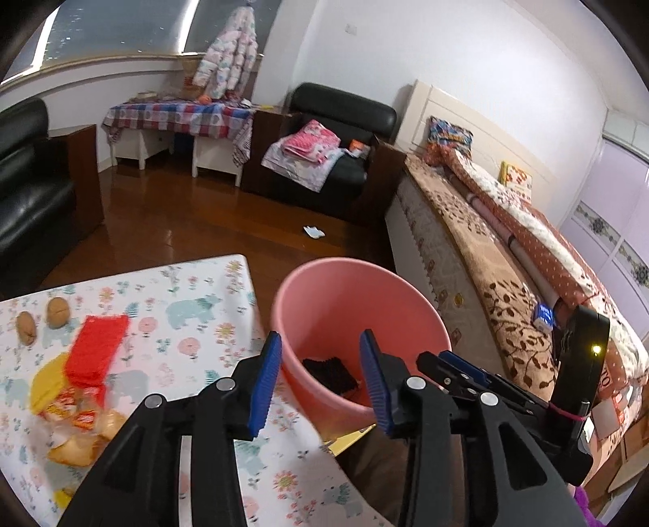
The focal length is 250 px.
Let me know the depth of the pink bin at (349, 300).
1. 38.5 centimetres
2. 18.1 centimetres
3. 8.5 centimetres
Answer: 1. 38.5 centimetres
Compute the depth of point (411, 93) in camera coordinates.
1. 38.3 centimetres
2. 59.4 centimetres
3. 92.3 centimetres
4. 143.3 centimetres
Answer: 4. 143.3 centimetres
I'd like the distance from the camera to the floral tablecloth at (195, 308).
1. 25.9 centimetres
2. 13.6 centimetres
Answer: 1. 25.9 centimetres
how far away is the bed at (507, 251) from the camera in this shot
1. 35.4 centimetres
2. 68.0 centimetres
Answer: 2. 68.0 centimetres
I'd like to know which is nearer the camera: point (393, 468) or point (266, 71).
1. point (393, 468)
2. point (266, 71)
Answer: 1. point (393, 468)
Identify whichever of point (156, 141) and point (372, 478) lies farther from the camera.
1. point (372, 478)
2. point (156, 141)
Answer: 2. point (156, 141)
